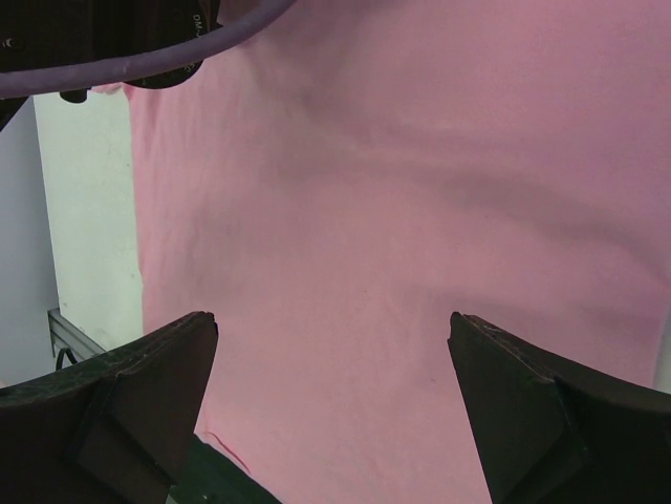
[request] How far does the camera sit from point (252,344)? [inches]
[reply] Maybe 14.0 in.
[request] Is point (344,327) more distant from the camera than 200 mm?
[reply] Yes
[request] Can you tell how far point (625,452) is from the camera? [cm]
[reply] Close to 5.8 cm.
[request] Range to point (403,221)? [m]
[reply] Around 0.240 m.
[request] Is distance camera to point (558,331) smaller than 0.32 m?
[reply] Yes
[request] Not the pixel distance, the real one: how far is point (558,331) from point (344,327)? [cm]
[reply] It comes to 13.4 cm.
